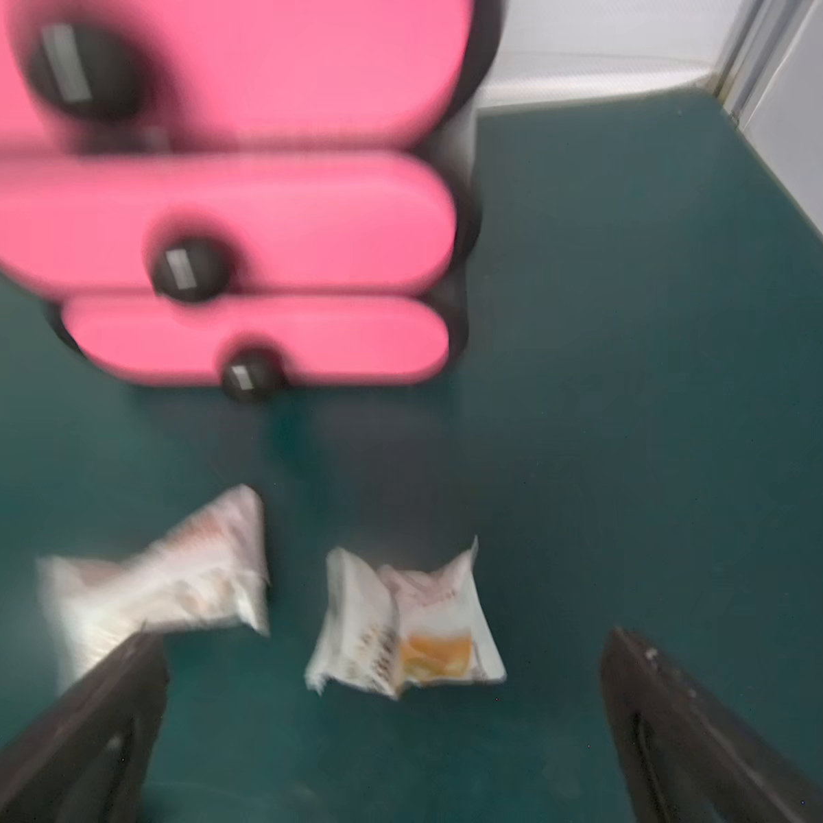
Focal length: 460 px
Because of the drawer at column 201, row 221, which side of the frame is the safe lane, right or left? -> right
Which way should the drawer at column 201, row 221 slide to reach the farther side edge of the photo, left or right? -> right
